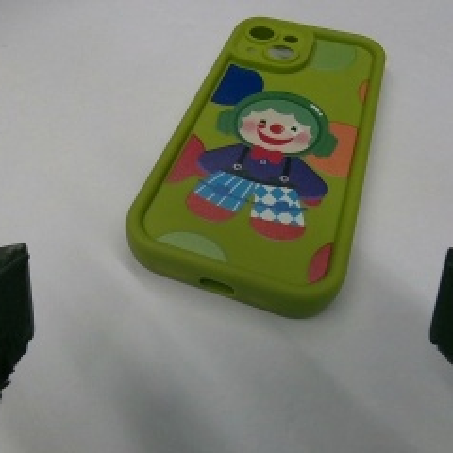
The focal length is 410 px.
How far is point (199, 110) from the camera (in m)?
0.17
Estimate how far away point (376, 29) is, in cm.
22.6
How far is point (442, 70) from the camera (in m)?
0.20
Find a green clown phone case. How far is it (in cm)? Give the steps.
Location: (242, 219)
Edges: (166, 145), (361, 183)
Apparent span = sqrt((361 - 166)^2 + (183 - 145)^2) = 199 px
True span ≈ 7.4 cm
Distance from the camera = focal length * true span / apparent span = 410 * 7.4 / 199 = 15.2 cm
